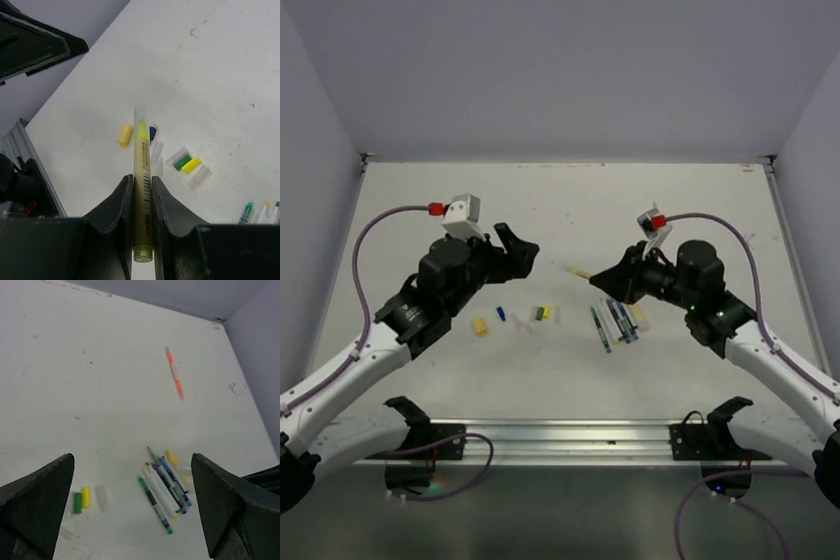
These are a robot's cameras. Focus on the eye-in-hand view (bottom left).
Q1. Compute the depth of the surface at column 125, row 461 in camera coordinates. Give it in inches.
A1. Maybe 16.4 in.

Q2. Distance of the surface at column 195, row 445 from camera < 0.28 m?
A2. no

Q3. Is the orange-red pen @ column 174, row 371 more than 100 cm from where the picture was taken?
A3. no

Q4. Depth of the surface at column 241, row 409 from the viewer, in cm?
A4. About 66.8 cm.

